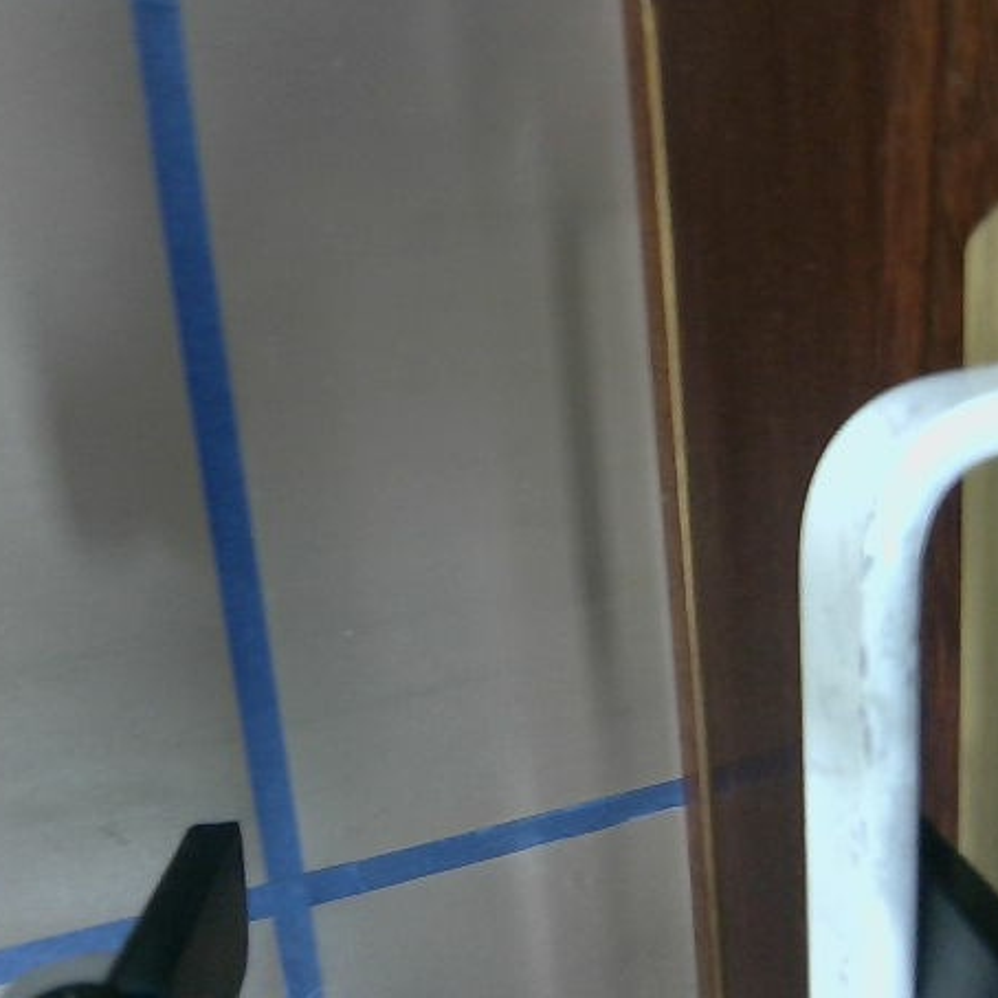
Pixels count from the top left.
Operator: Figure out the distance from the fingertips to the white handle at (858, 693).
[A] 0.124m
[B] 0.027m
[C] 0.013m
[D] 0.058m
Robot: D
